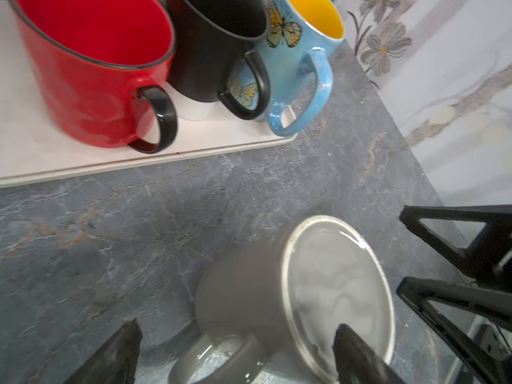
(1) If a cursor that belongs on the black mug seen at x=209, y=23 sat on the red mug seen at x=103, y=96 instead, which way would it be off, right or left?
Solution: Left
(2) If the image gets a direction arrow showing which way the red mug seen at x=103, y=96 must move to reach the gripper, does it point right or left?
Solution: Right
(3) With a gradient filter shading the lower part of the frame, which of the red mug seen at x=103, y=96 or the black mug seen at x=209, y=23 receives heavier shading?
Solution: The red mug
